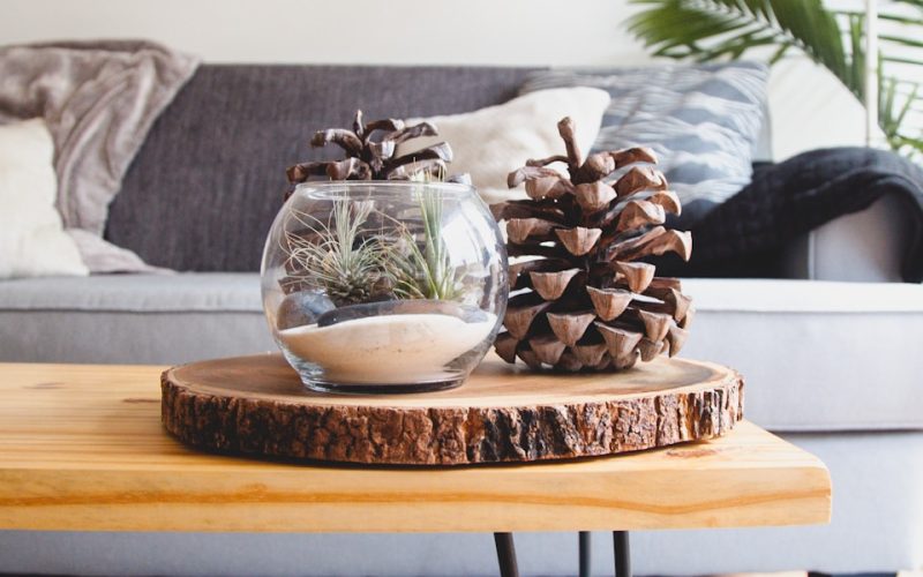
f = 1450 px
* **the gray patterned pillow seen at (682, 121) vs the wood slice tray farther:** The gray patterned pillow
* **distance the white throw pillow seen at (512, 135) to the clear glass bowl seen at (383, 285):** 3.1 ft
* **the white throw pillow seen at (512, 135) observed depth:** 6.4 ft
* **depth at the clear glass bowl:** 3.4 ft
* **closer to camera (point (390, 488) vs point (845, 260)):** Point (390, 488)
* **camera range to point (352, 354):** 3.4 ft
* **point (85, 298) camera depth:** 5.4 ft
